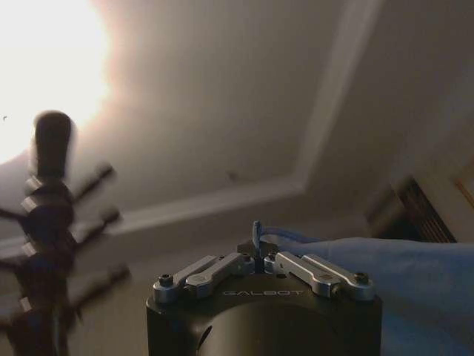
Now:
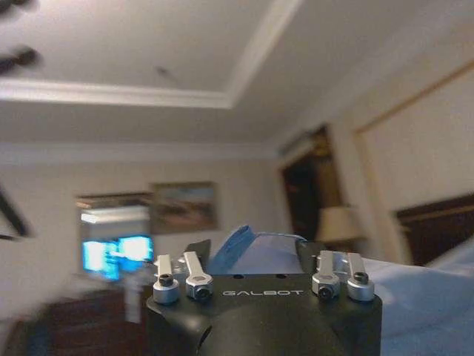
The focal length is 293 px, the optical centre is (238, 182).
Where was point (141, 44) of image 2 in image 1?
[211, 158]
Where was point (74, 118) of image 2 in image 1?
[165, 233]
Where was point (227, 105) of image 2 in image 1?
[301, 185]
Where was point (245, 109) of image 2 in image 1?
[320, 185]
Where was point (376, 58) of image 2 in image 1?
[450, 98]
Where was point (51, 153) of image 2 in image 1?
[151, 268]
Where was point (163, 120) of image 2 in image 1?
[242, 215]
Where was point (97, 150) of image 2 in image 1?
[188, 256]
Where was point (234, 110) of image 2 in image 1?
[309, 189]
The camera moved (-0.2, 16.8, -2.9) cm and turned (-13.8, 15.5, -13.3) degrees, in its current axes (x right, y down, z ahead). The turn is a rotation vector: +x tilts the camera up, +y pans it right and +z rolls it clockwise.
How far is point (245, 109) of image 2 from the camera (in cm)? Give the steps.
Same point in image 1: (320, 185)
Lens distortion: small
Without the rotation = (320, 185) rotated by (13.8, -15.5, 13.3) degrees = (245, 124)
Parallax in y = 124 - 109 = 15 px
Pixels from centre = 124 - 182 = -58 px
Depth = (focal length * move down - pixels from centre * move ahead) / parallax = (293 * 16.8 - (-58) * (-2.9)) / 15 = (4922.4 - 168.2) / 15 = 4754.2 / 15 = 316.9 cm
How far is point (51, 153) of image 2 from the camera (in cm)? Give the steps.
Same point in image 1: (151, 268)
Lens distortion: small
Without the rotation = (151, 268) rotated by (13.8, -15.5, 13.3) degrees = (48, 168)
Parallax in y = 168 - 153 = 15 px
Pixels from centre = 168 - 182 = -14 px
Depth = (focal length * move down - pixels from centre * move ahead) / parallax = (293 * 16.8 - (-14) * (-2.9)) / 15 = (4922.4 - 40.6) / 15 = 4881.8 / 15 = 325.5 cm
